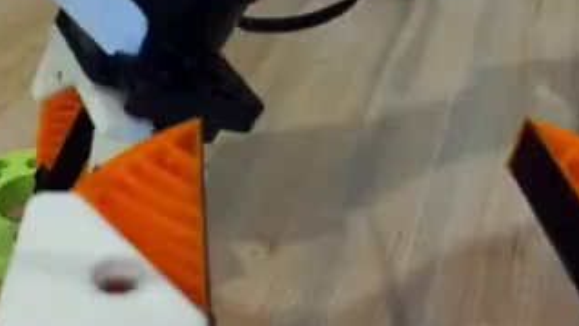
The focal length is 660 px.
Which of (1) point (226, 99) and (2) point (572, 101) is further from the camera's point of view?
(2) point (572, 101)

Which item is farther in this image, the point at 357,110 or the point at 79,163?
the point at 357,110

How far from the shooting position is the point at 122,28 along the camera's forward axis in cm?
22.9

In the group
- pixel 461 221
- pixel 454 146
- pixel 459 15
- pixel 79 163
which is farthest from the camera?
pixel 459 15

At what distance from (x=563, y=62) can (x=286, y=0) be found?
23.5 cm

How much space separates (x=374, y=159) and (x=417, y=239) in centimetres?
7.0

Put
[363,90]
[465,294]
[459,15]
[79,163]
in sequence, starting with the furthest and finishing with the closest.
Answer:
[459,15] → [363,90] → [465,294] → [79,163]

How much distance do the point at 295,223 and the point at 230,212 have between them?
3.9 centimetres

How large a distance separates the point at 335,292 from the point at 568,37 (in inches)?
14.55

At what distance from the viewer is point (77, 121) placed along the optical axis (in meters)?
0.295

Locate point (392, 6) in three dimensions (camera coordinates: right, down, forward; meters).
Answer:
(0.093, -0.144, 0.613)

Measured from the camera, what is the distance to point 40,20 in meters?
0.529

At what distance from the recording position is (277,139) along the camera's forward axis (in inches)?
17.67

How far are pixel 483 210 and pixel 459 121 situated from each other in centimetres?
8.8

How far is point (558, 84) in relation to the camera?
54.3cm

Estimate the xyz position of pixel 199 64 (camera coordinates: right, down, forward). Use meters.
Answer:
(-0.036, -0.040, 0.262)

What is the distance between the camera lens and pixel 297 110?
1.562 feet

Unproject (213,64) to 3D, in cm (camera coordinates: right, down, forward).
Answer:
(-3.1, -4.1, 26.9)

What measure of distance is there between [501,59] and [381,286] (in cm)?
27.6

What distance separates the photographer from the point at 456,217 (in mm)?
414

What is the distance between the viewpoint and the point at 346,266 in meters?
0.375

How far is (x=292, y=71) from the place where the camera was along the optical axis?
51.4 cm

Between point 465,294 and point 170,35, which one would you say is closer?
point 170,35
